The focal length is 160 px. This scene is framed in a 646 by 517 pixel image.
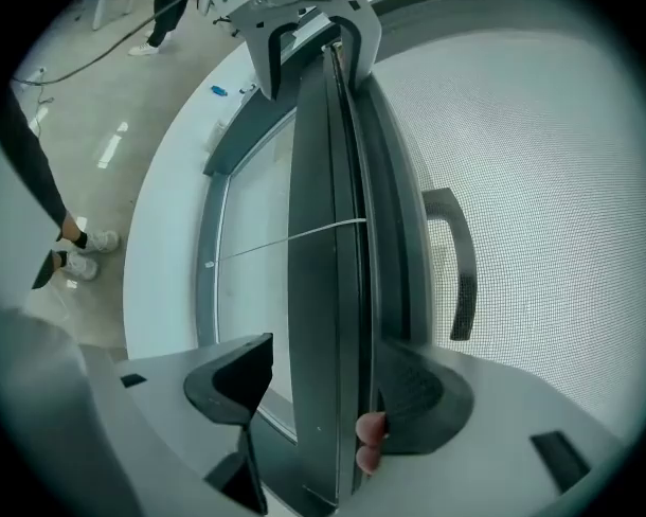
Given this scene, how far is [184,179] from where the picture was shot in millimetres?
515

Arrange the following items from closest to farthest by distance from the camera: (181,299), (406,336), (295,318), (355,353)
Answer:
(406,336) → (355,353) → (295,318) → (181,299)

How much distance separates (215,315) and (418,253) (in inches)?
29.18

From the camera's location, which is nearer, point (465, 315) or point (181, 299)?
point (465, 315)

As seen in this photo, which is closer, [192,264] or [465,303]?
[465,303]

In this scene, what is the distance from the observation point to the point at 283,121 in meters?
0.409

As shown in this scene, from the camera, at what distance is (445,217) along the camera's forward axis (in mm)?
113

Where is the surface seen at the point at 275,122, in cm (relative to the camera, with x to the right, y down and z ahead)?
(-15.1, -44.0, 41.3)

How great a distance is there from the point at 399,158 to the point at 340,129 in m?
0.076

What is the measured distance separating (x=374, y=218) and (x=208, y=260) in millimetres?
702

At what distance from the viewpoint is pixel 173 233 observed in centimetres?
49.5

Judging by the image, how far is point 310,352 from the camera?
141 millimetres

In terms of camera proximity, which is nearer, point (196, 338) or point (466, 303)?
point (466, 303)

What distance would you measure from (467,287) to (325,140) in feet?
0.641

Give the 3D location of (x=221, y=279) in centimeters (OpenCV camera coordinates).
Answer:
(-41.3, 8.4, 58.6)

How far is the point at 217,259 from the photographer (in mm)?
609

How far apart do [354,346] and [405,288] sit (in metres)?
0.059

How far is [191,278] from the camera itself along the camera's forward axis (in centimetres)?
54.4

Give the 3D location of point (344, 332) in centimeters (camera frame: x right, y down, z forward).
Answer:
(1.6, 5.5, 11.3)

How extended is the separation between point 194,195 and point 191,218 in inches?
4.15

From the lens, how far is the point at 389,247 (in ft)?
0.325

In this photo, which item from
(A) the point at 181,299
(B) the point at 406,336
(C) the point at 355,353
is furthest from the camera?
(A) the point at 181,299

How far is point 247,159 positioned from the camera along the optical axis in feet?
1.807
